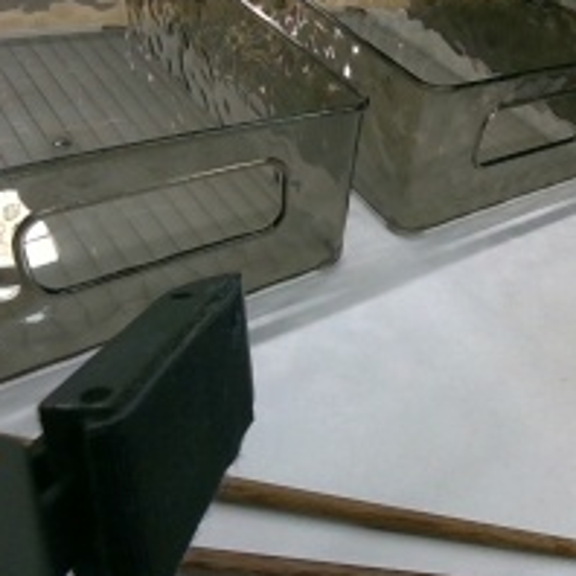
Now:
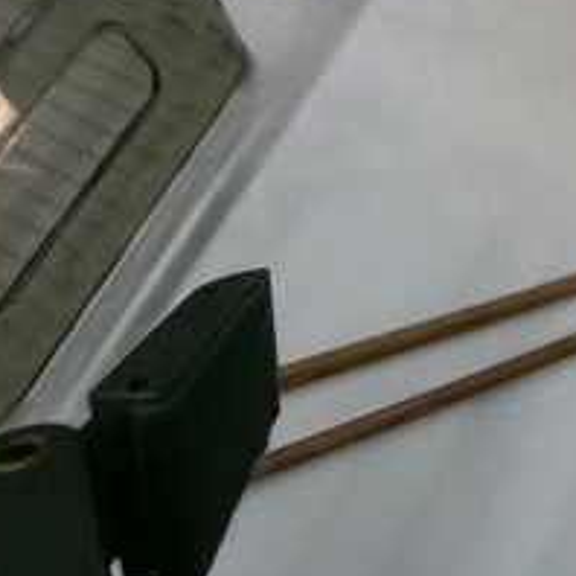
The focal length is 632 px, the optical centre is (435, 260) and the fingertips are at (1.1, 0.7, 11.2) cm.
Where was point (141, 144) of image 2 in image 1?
[222, 260]
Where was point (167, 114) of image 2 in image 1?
[258, 252]
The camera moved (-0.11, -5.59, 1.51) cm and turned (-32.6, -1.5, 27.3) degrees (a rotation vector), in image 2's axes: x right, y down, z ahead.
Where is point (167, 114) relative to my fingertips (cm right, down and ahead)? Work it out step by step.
Match in image 1: (258, 252)
Lens distortion: small
With the camera's turn undone = (258, 252) rotated by (32.6, 1.5, -27.3) degrees = (176, -37)
Shift in y = -37 − 114 = -151 px
Pixels from centre = -37 − 260 = -297 px
Depth = (focal length × move down − pixels from centre × move ahead) / shift = (632 × (-5.59) − (-297) × 1.51) / (-151) = (-3532.88 − (-448.47)) / (-151) = -3084.41 / (-151) = 20.4 cm
Right of the camera = (x − centre x) × depth / focal length = (167 − 435) × 20.4 / 632 = -8.7 cm
Down from the camera = (y − centre y) × depth / focal length = (114 − 260) × 20.4 / 632 = -4.7 cm
From the fingertips = (right, down, depth) − fingertips = (-8.7, -4.7, 20.4) − (1.1, 0.7, 11.2) = (-9.8, -5.4, 9.2) cm
Between the fingers? no
